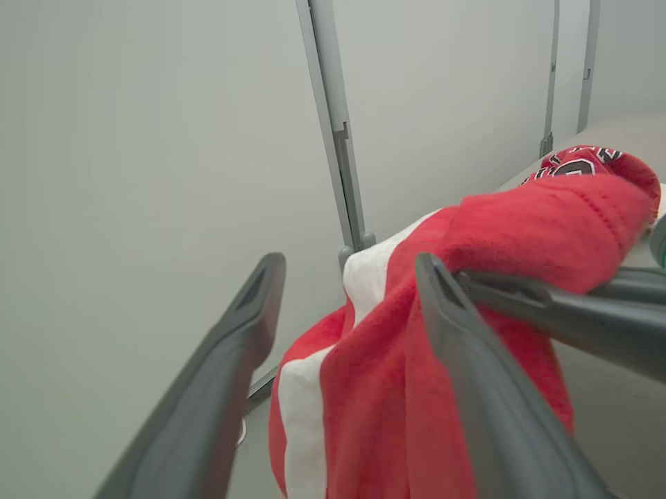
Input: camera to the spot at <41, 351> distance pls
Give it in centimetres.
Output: 46.4
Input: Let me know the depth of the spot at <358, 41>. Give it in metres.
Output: 0.636
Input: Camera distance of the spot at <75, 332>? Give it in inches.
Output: 19.0
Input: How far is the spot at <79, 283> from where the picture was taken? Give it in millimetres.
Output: 470
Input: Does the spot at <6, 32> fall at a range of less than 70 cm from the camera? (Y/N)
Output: Y
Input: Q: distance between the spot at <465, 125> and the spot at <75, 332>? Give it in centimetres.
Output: 99.0
